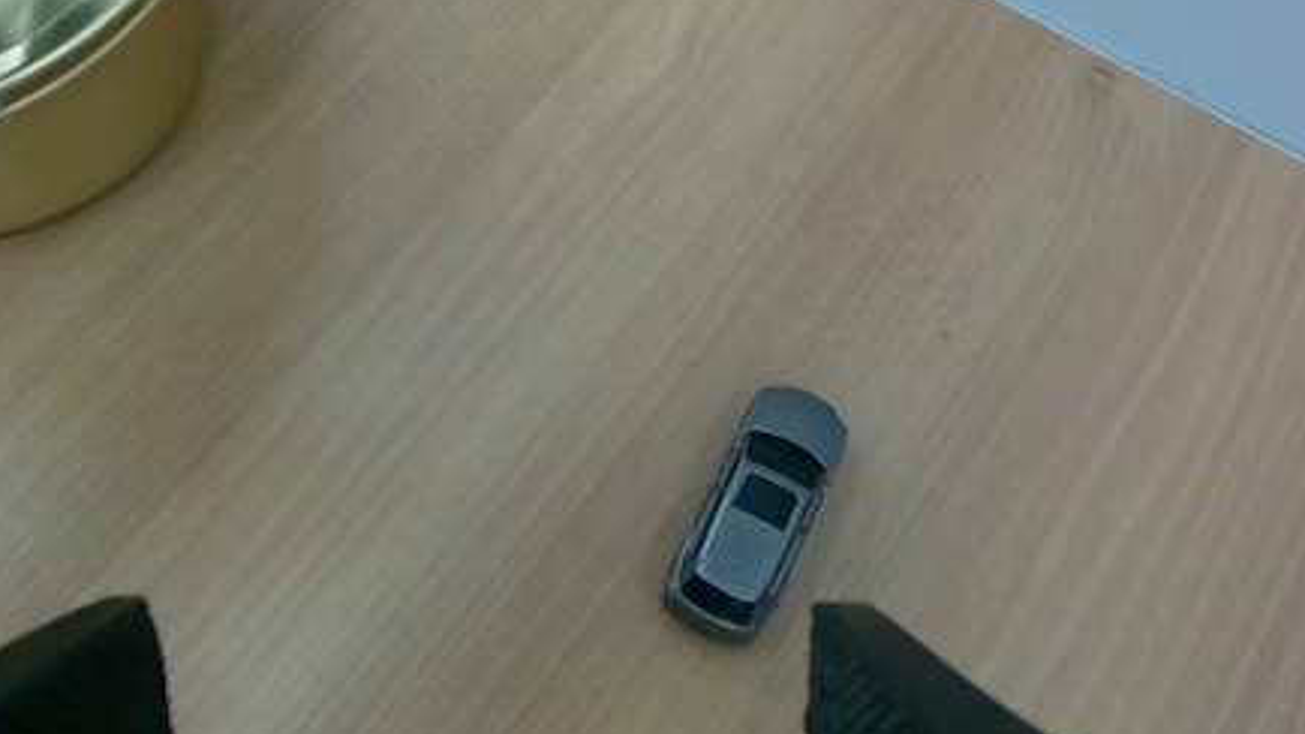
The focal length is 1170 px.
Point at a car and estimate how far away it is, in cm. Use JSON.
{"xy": [735, 561], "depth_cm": 27.2}
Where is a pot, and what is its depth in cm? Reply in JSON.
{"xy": [4, 76], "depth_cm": 27.2}
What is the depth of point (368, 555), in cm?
29.1
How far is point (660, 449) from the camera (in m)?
0.31
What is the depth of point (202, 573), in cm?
28.7
